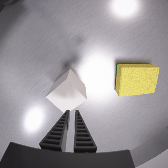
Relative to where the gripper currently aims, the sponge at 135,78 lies 125 mm to the right and 32 mm up.
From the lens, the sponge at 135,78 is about 191 mm away.
